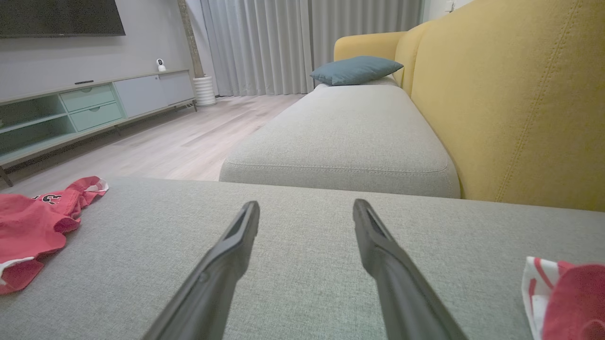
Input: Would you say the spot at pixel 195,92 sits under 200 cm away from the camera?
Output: no
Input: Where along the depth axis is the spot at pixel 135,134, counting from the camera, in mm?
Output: The spot at pixel 135,134 lies at roughly 2219 mm from the camera.
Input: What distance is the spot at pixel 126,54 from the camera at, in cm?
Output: The z-distance from the camera to the spot at pixel 126,54 is 233.5 cm.
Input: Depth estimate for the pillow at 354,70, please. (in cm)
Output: Seen from the camera, the pillow at 354,70 lies at a depth of 142.6 cm.
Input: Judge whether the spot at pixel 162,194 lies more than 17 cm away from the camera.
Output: yes
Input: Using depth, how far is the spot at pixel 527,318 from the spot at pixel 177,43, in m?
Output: Measured point to point, the spot at pixel 527,318 and the spot at pixel 177,43 are 3.838 m apart.
